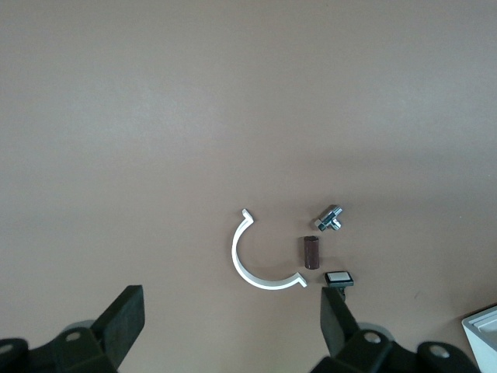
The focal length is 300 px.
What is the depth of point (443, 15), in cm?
53.7
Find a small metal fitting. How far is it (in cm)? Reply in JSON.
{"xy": [328, 221], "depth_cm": 58.9}
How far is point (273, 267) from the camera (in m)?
0.626
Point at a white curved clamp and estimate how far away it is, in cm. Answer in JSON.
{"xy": [269, 285], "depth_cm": 61.3}
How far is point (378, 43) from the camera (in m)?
0.546
